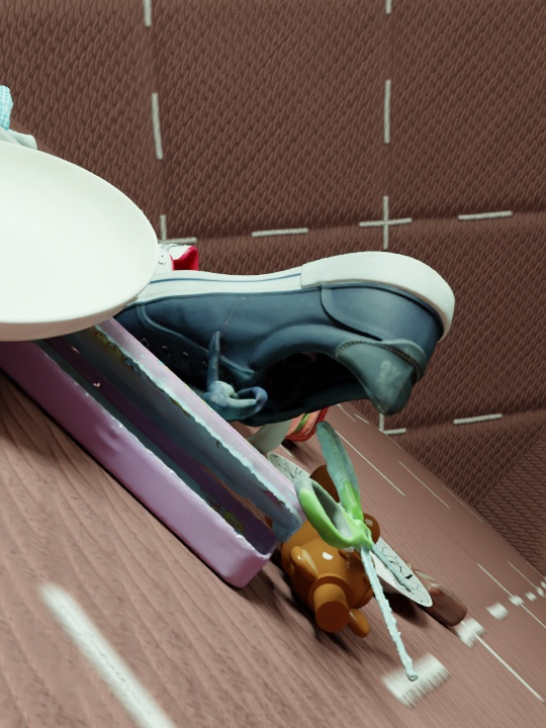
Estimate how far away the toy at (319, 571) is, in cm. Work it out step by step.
Opposite edges: (294, 533), (368, 634)
True span parallel to the image plane ≈ 7.7 cm
Span in the image = √((368 - 294)² + (634 - 533)²) = 125 px
Focal length ≈ 930 px
Depth = focal length · true span / span in the image = 930 · 7.7 / 125 = 57.3 cm
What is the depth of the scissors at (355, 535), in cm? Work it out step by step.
Opposite edges: (327, 423), (406, 676)
True span parallel to the image plane ≈ 15.1 cm
Span in the image = √((406 - 327)² + (676 - 423)²) = 265 px
Depth = focal length · true span / span in the image = 930 · 15.1 / 265 = 53.0 cm
